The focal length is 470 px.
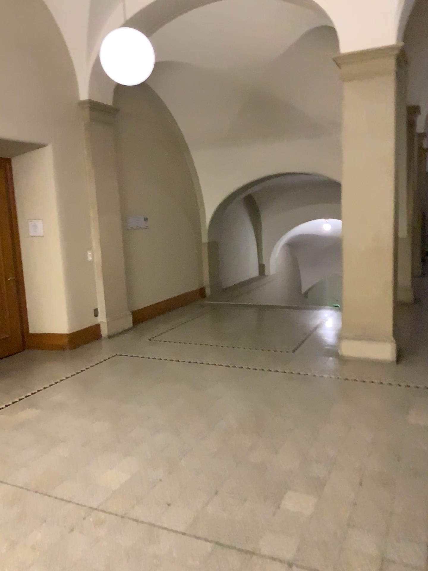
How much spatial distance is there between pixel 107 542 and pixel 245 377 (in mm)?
2559

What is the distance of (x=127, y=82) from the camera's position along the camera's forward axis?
4402 millimetres

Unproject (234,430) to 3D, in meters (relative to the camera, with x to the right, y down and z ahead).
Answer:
(0.16, 1.19, 3.70)

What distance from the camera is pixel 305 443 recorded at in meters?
3.44

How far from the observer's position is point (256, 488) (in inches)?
115

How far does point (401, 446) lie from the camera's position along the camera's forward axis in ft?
10.9

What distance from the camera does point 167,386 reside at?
4.72 m

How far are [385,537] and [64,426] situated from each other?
8.44 feet

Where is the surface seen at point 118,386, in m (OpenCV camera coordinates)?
(-0.96, 1.07, 4.76)

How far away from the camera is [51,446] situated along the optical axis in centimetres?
357

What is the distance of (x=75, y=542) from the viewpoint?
2.51 metres

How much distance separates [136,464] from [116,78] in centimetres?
333

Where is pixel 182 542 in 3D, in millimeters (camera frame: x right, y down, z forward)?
(-159, 1376, 2475)

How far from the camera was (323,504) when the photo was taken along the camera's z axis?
2.73 m

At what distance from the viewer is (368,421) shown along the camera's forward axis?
3.73 metres

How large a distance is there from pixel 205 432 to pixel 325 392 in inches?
50.8
